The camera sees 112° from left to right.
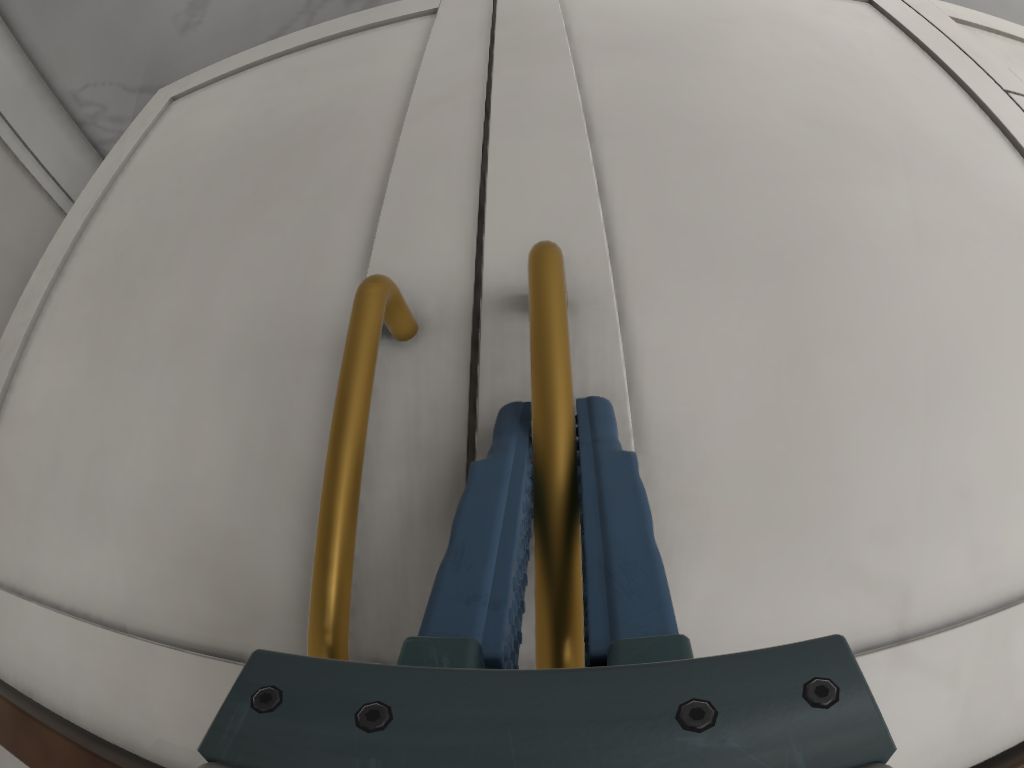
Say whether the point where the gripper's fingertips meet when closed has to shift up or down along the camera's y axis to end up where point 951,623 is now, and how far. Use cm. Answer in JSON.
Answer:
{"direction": "down", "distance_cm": 7.3}

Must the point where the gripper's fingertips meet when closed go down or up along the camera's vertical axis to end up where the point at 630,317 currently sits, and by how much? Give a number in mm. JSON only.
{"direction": "up", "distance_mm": 39}

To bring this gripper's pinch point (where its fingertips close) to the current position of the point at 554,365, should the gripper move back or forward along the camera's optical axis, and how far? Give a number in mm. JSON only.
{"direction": "back", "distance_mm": 22}

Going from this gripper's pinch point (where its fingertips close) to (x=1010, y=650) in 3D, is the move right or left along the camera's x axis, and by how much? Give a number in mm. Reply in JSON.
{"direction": "right", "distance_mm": 164}

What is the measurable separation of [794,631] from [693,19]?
1.412 feet

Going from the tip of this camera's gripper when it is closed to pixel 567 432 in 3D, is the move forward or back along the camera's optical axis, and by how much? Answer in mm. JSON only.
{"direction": "back", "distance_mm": 31}

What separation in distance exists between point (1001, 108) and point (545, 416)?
18.09 inches

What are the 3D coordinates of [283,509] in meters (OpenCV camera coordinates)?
(-0.094, 0.051, 0.197)

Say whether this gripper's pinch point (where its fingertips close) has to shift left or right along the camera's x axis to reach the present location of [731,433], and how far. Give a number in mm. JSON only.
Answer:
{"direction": "right", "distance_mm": 65}

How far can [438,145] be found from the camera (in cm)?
28.5

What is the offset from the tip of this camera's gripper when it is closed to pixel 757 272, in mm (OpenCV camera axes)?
(93, -61, 42)

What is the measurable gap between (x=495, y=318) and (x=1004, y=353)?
0.789 ft

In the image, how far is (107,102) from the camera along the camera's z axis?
1.900 ft

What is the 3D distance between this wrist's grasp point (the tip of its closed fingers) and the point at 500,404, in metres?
0.029

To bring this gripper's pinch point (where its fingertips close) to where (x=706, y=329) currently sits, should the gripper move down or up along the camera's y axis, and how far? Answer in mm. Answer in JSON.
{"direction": "up", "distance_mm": 34}

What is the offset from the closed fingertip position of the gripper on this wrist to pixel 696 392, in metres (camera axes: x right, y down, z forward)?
(0.054, -0.009, 0.020)

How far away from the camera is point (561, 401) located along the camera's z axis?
0.140m

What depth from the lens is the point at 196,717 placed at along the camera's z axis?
0.495ft

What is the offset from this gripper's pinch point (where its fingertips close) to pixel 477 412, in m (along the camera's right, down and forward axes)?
(-0.027, -0.002, 0.023)

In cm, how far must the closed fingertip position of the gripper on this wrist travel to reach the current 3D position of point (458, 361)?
5.9
